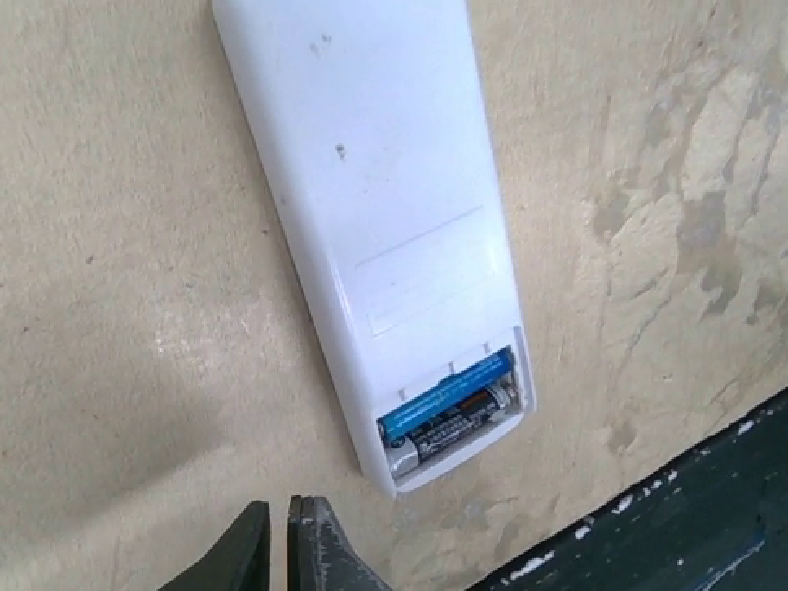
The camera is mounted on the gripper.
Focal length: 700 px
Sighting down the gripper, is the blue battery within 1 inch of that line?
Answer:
No
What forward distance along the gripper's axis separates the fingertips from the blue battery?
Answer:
Estimated 1.9 inches.
